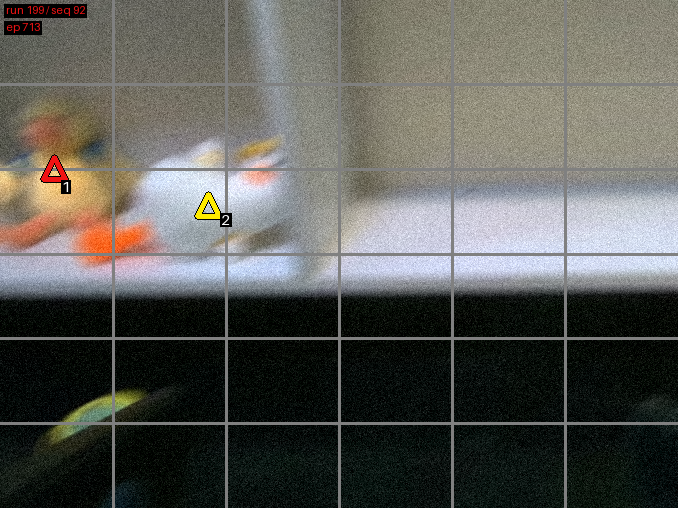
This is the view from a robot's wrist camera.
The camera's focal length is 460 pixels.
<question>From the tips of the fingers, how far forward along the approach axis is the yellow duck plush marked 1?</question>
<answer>~307 mm</answer>
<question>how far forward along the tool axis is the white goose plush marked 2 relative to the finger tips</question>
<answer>~224 mm</answer>
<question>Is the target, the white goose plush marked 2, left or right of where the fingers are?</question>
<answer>left</answer>
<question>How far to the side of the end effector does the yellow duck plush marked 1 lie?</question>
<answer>left 314 mm</answer>
